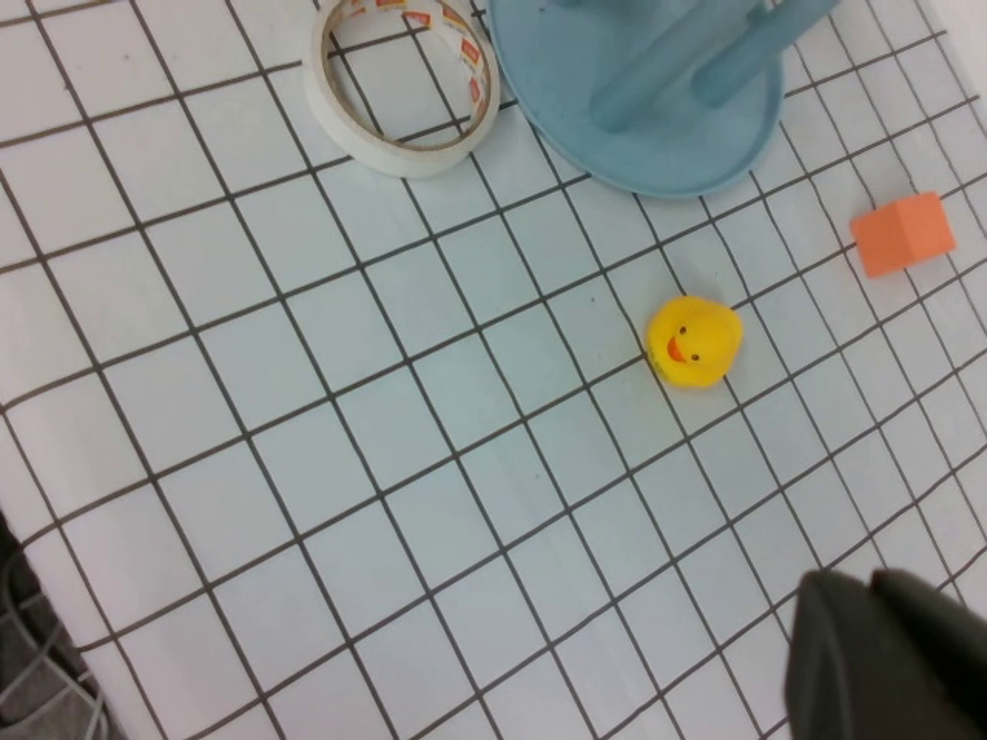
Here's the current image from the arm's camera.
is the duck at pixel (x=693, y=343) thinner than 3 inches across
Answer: yep
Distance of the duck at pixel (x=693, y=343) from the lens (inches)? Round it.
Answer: 18 inches
